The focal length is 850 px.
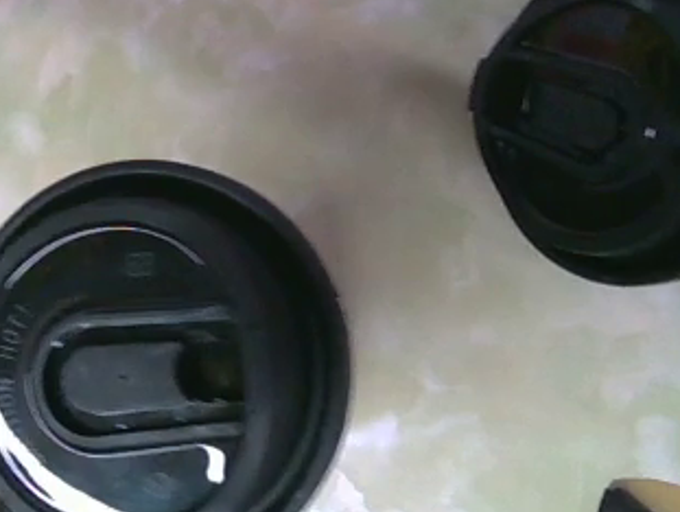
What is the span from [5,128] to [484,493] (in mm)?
210

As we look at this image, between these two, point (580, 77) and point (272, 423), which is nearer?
point (272, 423)

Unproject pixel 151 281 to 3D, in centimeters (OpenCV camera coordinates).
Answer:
(-3.7, 0.5, 16.8)

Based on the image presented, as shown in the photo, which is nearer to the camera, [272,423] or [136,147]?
[272,423]

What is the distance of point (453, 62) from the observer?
28.2cm

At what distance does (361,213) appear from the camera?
285 millimetres

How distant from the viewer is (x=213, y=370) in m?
0.168

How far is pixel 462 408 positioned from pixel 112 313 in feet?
0.474

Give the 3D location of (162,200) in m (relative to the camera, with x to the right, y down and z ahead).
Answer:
(-0.037, -0.012, 0.175)

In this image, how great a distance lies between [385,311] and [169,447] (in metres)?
0.128

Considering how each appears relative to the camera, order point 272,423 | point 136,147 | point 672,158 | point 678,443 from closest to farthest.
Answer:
point 272,423, point 672,158, point 678,443, point 136,147

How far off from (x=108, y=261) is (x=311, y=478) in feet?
0.198

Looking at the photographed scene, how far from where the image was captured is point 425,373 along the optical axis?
0.922 ft

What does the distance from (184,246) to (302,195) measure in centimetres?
12.2

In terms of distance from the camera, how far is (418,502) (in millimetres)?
280

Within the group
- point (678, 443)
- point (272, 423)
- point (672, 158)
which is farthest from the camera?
point (678, 443)

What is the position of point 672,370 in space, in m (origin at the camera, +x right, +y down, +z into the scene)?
(0.101, 0.035, 0.270)

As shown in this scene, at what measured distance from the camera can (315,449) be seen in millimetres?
177

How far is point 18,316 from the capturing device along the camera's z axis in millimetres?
171

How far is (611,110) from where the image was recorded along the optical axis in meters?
0.215

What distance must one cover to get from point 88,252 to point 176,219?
19 mm

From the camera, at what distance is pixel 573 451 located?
273 millimetres

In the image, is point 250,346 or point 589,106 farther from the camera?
point 589,106
